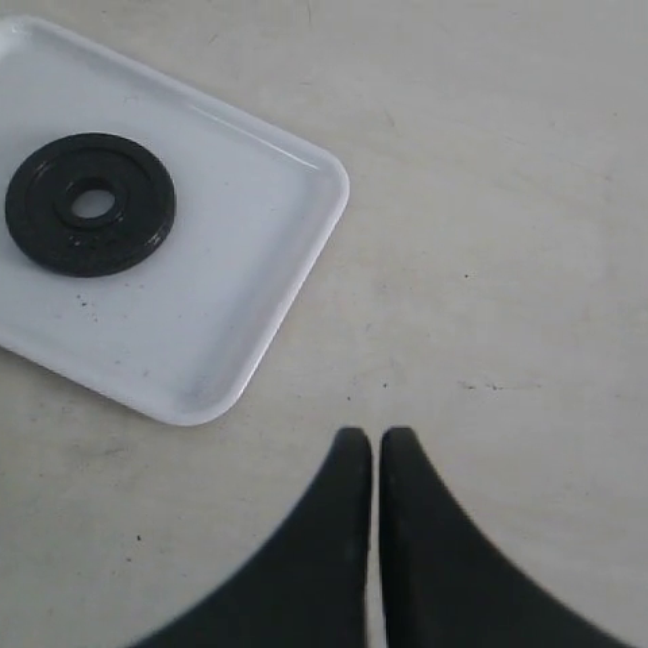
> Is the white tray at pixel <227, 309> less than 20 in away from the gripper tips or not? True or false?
true
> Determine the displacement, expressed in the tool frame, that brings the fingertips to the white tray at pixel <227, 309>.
3.5 in to the left, 2.7 in down and 10.1 in forward
